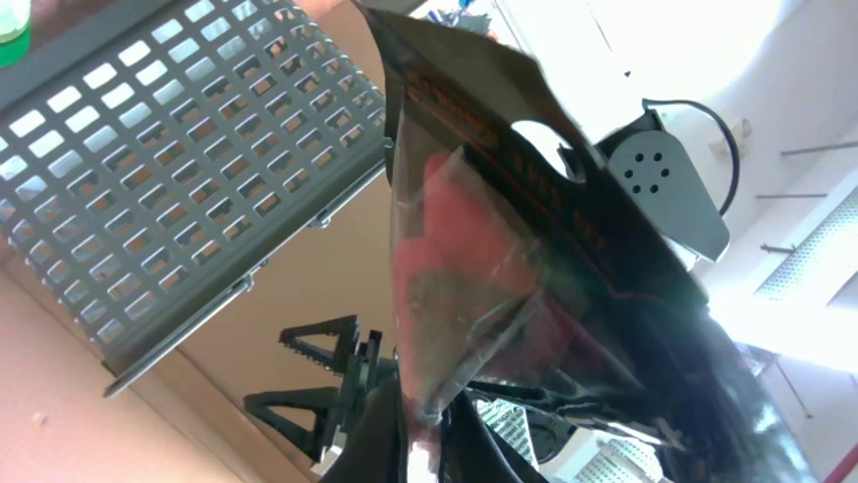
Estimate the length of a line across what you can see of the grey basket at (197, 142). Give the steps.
Actual size ≈ 34.4 cm
Edges: (34, 268), (346, 57)
Size in pixels = √((346 - 34)² + (268 - 57)²) = 377 px
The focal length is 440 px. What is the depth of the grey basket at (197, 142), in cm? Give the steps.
Distance = focal length · actual size / size in pixels = 440 · 34.4 / 377 = 40.1 cm
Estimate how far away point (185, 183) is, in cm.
39.9
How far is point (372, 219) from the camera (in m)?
0.917
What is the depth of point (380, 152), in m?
0.439
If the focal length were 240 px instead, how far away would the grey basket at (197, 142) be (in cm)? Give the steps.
Distance = focal length · actual size / size in pixels = 240 · 34.4 / 377 = 21.9 cm
